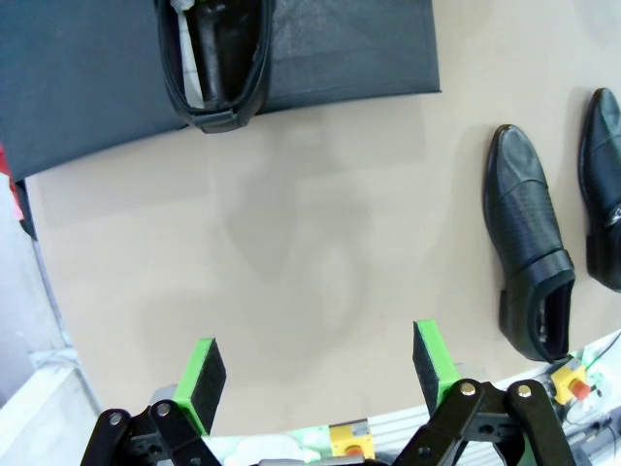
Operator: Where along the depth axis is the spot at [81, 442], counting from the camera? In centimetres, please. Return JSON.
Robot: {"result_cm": 122.6}
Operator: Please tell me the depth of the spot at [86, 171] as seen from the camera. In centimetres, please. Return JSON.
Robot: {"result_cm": 33.3}
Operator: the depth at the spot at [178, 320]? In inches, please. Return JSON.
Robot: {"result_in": 15.0}
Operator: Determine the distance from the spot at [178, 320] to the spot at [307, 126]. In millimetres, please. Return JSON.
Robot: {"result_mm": 259}
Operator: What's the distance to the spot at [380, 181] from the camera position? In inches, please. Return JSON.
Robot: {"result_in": 14.1}
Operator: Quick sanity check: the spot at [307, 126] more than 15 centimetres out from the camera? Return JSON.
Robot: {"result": true}
